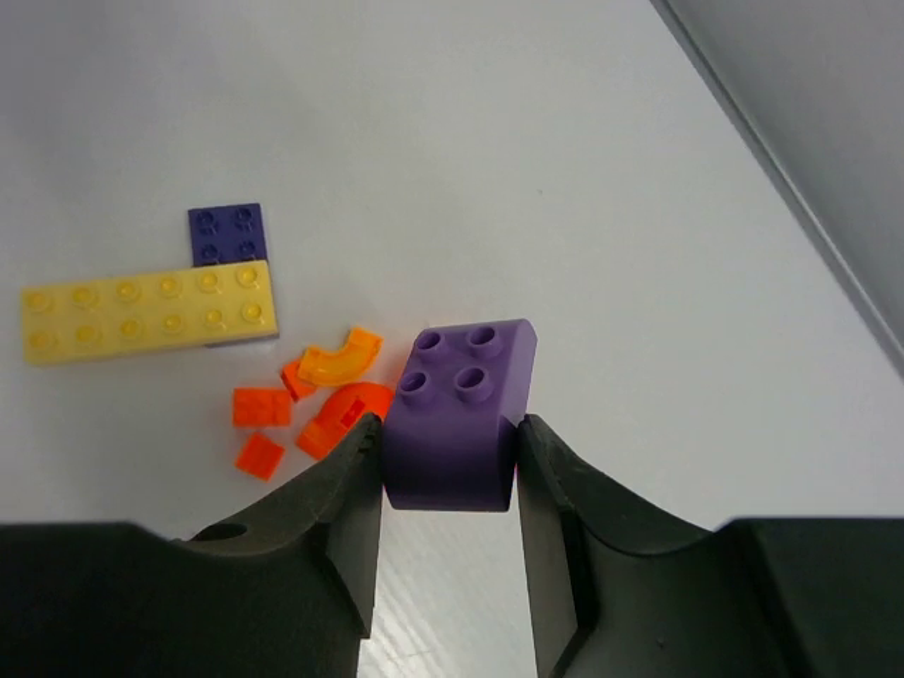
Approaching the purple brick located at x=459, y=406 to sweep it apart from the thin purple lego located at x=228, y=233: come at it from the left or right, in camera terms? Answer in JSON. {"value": "left"}
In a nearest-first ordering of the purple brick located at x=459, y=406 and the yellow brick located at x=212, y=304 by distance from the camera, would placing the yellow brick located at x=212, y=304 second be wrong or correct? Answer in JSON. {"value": "correct"}
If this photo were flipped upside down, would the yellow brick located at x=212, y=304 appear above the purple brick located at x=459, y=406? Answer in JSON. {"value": "no"}
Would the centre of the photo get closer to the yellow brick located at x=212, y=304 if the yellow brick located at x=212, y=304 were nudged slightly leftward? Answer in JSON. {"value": "no"}
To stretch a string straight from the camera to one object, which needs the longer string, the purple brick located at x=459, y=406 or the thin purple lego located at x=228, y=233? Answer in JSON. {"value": "the thin purple lego"}
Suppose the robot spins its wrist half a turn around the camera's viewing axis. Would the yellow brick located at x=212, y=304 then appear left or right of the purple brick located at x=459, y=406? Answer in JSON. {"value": "right"}
